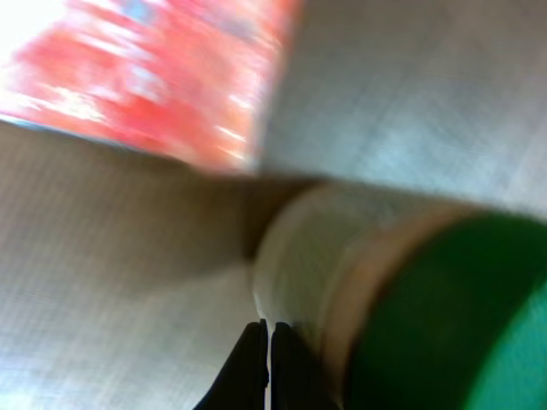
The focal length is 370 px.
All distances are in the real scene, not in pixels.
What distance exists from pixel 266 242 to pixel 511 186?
125 millimetres

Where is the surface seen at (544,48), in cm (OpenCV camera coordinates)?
(12.3, -7.1, 16.8)

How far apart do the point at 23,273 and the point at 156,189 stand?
0.044 meters

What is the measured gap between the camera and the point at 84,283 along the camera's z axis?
0.109m

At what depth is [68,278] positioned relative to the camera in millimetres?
107

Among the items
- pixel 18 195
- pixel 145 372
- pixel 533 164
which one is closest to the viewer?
pixel 18 195

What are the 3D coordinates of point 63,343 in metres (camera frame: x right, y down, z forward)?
(-0.063, 0.041, 0.109)

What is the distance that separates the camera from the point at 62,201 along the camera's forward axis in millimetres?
104

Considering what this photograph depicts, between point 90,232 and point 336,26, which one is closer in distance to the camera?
point 90,232

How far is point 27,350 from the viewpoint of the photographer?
10.6 centimetres

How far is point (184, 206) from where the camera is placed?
117mm

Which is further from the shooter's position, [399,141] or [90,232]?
[399,141]

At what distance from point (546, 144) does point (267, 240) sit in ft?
0.493

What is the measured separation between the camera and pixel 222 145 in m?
0.110

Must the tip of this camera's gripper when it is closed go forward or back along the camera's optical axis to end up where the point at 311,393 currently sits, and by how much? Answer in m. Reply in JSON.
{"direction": "back", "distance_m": 0.035}

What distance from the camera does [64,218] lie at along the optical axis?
0.343ft

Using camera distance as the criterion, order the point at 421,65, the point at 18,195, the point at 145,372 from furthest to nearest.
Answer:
the point at 421,65
the point at 145,372
the point at 18,195

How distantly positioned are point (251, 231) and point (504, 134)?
0.411 feet

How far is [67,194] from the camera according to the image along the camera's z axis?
4.09 inches

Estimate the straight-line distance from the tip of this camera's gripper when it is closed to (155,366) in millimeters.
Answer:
49

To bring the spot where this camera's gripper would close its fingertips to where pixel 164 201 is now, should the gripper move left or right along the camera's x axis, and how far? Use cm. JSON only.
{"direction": "left", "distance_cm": 3.2}

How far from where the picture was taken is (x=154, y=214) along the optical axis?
11.4 centimetres

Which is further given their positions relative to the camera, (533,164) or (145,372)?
(533,164)

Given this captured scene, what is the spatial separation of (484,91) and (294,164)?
0.310ft

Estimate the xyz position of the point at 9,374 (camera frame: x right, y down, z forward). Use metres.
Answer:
(-0.076, 0.049, 0.105)

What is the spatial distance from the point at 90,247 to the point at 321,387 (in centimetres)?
8.0

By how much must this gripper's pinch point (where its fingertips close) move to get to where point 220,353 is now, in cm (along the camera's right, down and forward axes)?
(-1.7, 1.8, 3.5)
